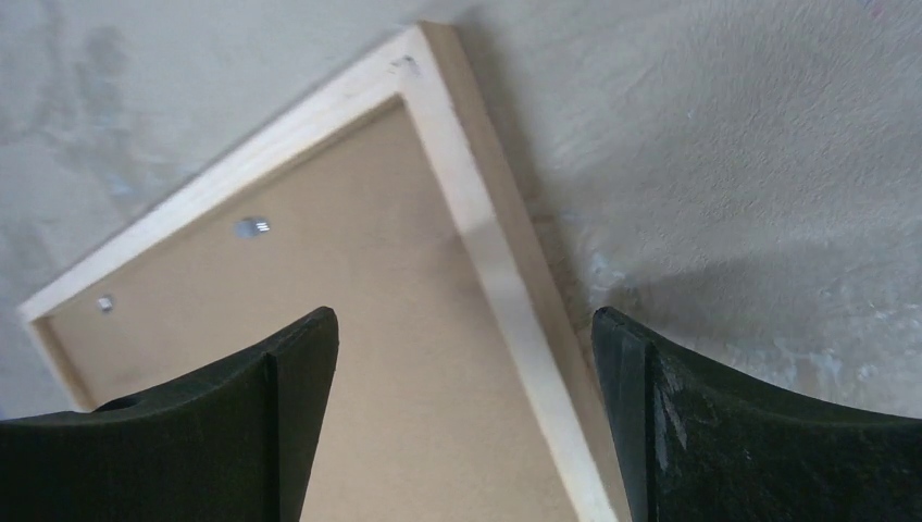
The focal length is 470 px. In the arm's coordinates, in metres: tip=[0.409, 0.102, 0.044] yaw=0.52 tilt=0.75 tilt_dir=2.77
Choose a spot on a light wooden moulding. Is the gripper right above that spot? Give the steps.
Light wooden moulding: at (414, 71)
Spot straight below the gripper: (493, 296)
Offset right in the image ≈ -0.024 m
Offset up in the image ≈ 0.074 m
Image right, in the arm's axes = (cos(yaw), sin(yaw)) = (cos(0.52), sin(0.52)) = (0.868, 0.497)
Image up, in the arm's axes = (-sin(yaw), cos(yaw)) = (-0.497, 0.868)
Move = offset right × image right + offset up × image up = -0.024 × (0.868, 0.497) + 0.074 × (-0.497, 0.868) = (-0.058, 0.052) m
Goal = tip + move = (0.409, 0.102) + (-0.058, 0.052) = (0.351, 0.154) m
Distance to move = √((-0.058)² + 0.052²) = 0.078 m
Lined up (within 0.02 m)? 0.078 ≥ 0.02, so no
